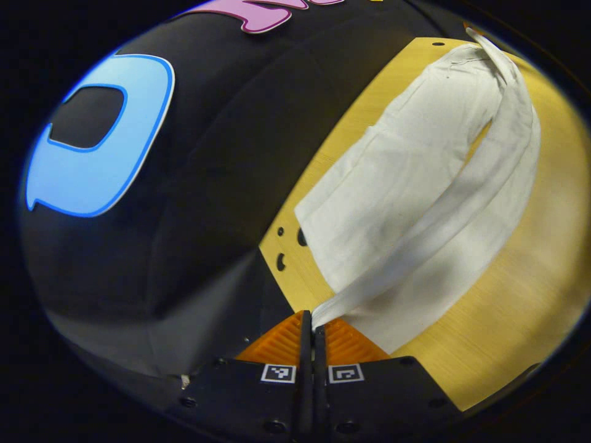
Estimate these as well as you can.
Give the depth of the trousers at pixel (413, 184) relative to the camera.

Measured from the camera, the trousers at pixel (413, 184) is 254 millimeters away.

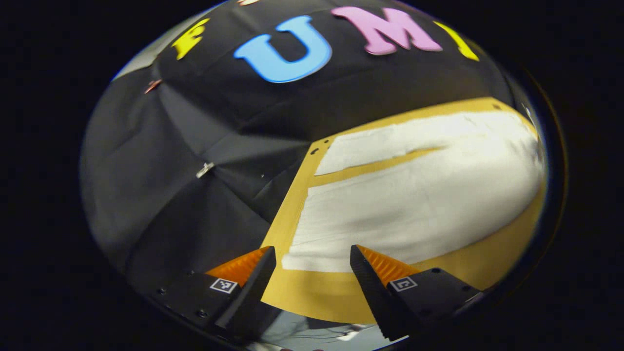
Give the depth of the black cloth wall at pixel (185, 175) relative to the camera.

Measured from the camera, the black cloth wall at pixel (185, 175) is 574 millimeters away.

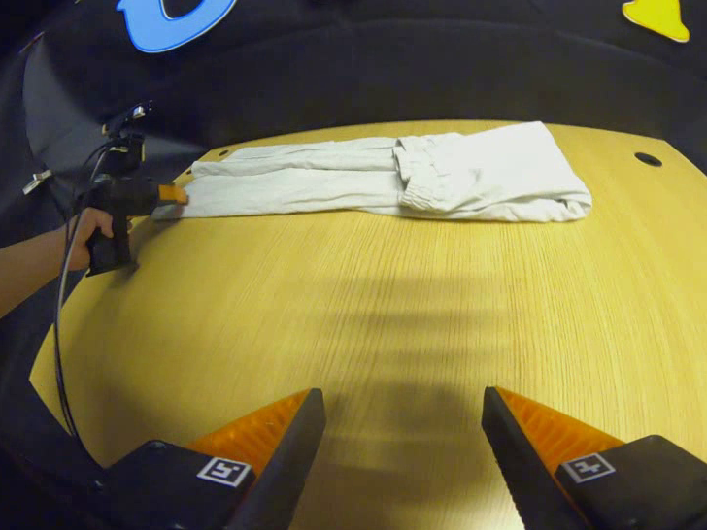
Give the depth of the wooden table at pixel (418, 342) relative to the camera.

Measured from the camera, the wooden table at pixel (418, 342) is 230 millimeters away.

